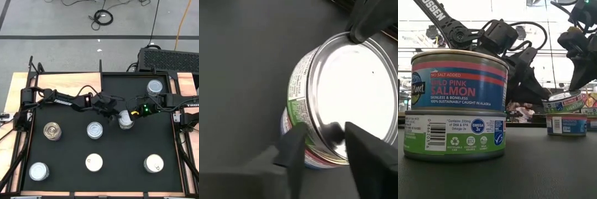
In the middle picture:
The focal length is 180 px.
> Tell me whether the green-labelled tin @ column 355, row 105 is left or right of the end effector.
right
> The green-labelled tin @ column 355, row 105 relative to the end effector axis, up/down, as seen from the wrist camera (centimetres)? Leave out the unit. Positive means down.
-1
